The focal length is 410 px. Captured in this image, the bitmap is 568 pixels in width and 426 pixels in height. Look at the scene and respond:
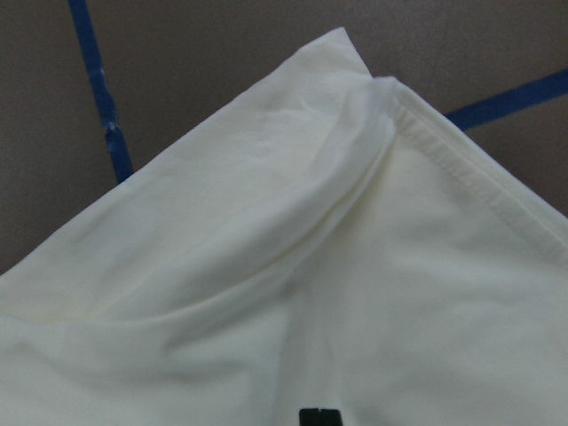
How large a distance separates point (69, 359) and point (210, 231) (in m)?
0.09

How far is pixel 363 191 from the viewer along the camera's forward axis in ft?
0.58

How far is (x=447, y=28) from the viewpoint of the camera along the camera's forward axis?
185 mm

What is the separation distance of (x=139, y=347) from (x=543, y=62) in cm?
21.0

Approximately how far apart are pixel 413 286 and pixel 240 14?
0.512 feet

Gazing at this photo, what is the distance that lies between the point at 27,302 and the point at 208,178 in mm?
116

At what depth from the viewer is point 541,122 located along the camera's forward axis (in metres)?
0.17

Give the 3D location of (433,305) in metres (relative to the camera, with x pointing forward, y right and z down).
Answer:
(0.167, 0.060, 0.038)

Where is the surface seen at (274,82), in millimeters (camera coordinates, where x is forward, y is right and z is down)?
(196, -5, -62)

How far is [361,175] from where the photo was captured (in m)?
0.17

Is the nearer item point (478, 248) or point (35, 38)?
point (478, 248)

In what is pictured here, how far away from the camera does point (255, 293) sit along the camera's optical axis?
177mm

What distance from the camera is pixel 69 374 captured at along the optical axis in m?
0.19

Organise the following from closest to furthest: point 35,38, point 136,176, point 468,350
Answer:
point 468,350 → point 136,176 → point 35,38

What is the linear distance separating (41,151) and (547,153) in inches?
9.85

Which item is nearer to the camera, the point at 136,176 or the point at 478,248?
the point at 478,248

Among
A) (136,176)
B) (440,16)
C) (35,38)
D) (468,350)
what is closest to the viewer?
(468,350)

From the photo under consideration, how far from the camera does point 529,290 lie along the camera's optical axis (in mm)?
163

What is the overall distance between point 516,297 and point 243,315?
0.11 m

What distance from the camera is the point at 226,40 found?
8.21 inches

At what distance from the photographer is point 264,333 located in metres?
0.17

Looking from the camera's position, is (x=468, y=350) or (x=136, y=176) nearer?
(x=468, y=350)

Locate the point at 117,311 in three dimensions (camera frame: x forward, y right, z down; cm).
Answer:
(17.9, -7.3, 4.4)
